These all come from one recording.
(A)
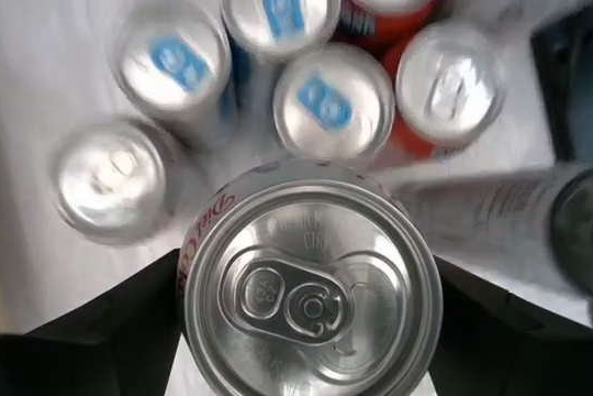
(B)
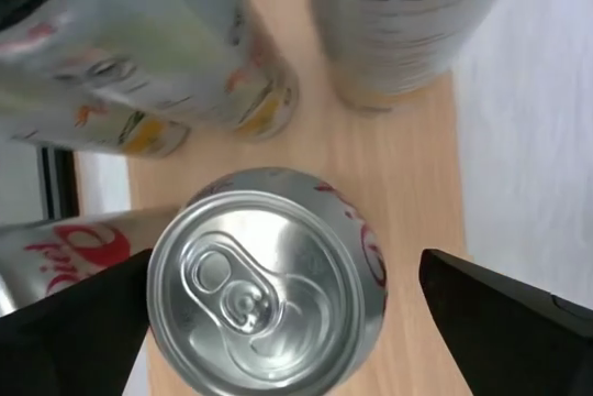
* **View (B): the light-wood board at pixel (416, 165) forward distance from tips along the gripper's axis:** 8 cm
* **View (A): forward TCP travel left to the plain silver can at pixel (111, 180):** 6 cm
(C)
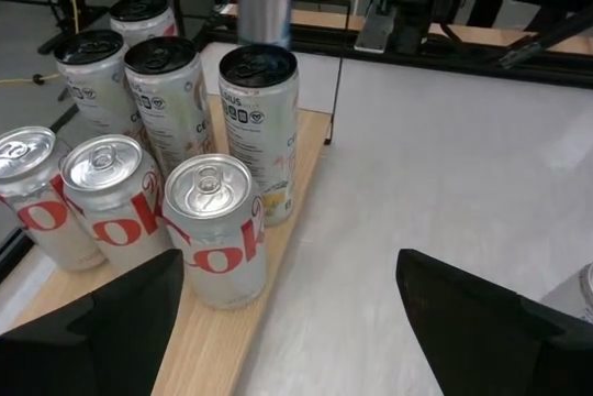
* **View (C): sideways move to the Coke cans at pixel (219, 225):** left by 3 cm
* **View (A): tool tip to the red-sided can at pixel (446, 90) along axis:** 8 cm
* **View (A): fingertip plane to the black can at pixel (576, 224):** 3 cm
